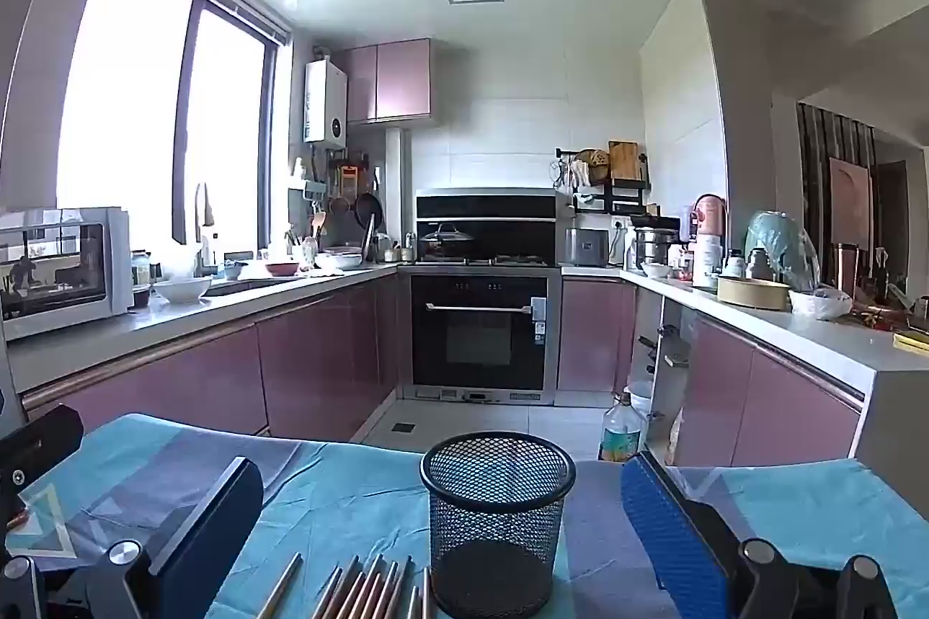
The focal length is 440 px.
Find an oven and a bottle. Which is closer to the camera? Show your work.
Oven: pixel (486, 325), depth ≈ 244.1 cm
Bottle: pixel (623, 423), depth ≈ 169.4 cm
Comparison: 169.4 < 244.1
Closer: bottle
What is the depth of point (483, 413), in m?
2.402
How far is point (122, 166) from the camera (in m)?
1.262
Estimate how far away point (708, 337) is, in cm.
109.6
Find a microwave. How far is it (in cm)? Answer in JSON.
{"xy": [62, 264], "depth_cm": 64.6}
